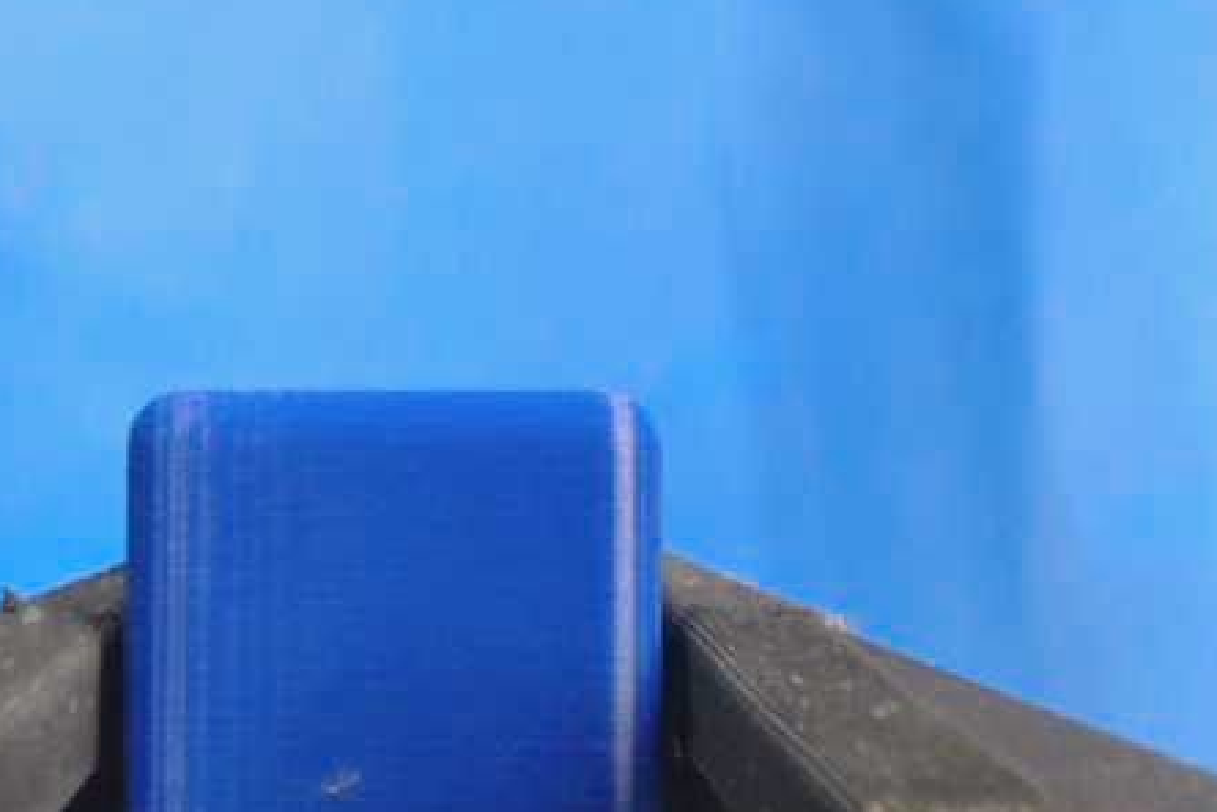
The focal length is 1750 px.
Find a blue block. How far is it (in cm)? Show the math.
Location: (393, 591)
Edge pixels: (127, 662), (659, 662)
Apparent size = 659 - 127 = 532 px
Actual size ≈ 4.2 cm
Distance from the camera = focal length * actual size / apparent size = 1750 * 4.2 / 532 = 13.8 cm
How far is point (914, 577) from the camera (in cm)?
40.9
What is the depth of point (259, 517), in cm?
14.0
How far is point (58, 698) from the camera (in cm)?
13.0
